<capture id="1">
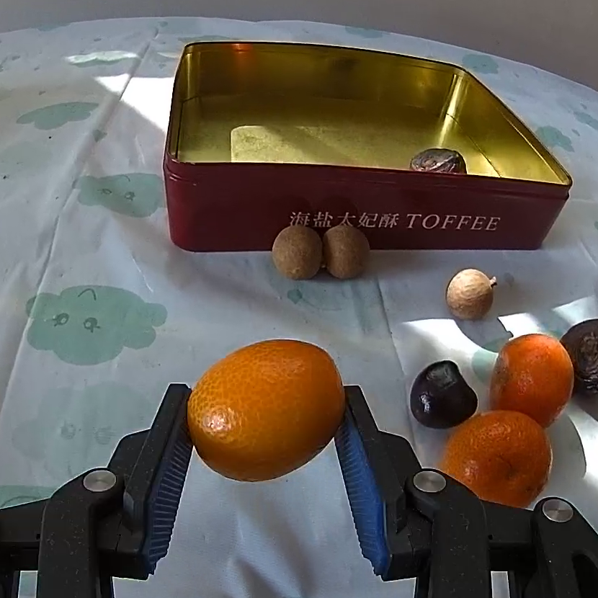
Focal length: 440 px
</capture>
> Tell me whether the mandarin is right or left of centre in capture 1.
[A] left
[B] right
[B]
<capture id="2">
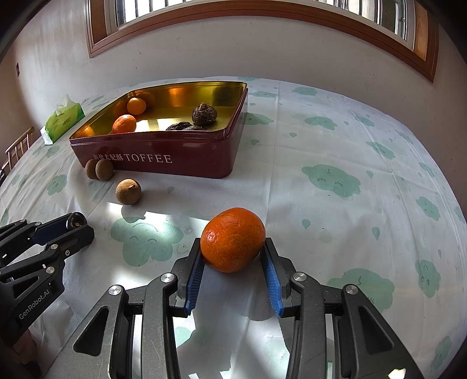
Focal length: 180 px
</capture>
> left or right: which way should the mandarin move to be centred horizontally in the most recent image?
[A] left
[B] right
[B]
